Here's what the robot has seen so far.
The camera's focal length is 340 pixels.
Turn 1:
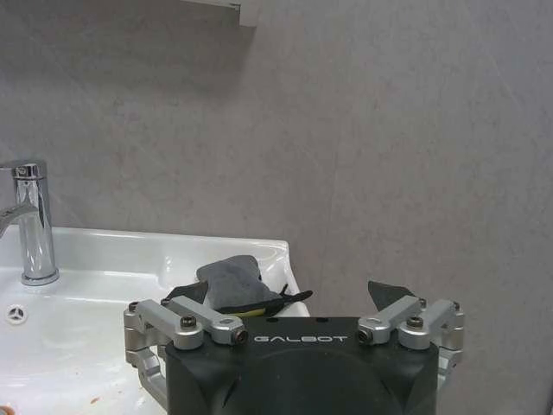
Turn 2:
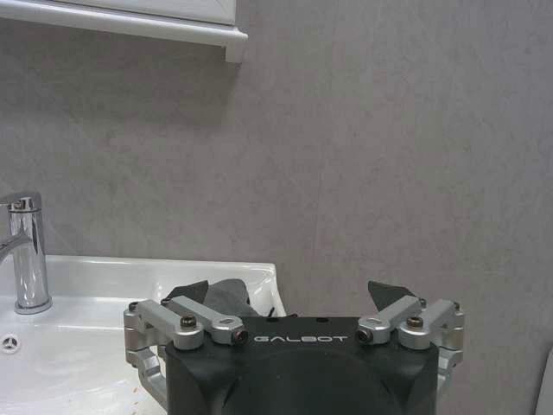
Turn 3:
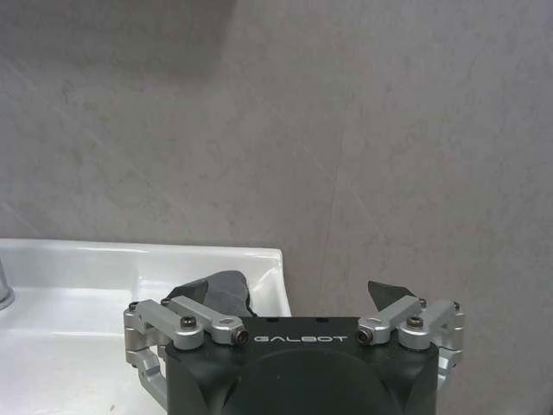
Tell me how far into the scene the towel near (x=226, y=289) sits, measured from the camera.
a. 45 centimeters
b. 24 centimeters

a.

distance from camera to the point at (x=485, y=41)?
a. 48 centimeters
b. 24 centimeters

a.

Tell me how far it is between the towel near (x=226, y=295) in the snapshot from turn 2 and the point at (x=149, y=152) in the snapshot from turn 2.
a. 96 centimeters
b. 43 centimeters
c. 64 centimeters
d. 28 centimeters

d.

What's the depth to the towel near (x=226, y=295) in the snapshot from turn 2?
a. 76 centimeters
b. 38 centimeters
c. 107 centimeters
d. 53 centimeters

d.

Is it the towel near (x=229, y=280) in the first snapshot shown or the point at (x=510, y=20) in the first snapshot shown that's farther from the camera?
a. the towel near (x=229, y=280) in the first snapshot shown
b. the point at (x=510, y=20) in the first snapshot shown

b.

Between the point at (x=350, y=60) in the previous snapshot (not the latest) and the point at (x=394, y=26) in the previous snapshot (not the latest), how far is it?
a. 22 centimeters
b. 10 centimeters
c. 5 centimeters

b.

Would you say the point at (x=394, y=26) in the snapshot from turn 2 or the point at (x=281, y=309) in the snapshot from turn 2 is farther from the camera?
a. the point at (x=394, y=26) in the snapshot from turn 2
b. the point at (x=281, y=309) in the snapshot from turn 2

a.

